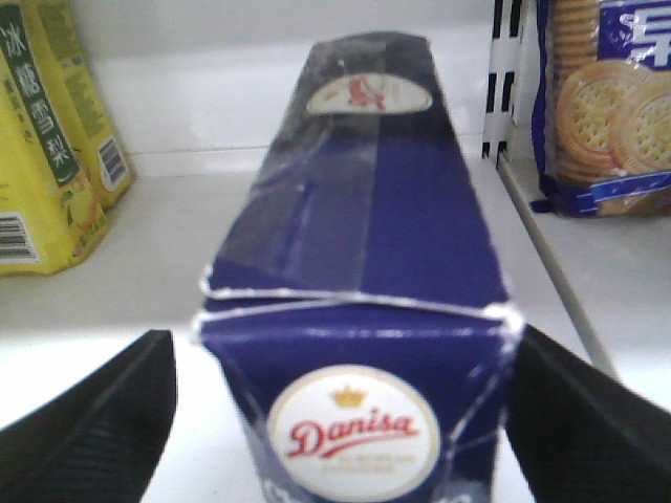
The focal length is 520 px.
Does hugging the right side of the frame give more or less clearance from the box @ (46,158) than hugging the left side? More
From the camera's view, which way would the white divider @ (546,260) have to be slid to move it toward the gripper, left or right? Left
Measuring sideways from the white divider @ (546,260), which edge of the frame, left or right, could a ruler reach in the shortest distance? Right
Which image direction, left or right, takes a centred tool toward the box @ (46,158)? Left
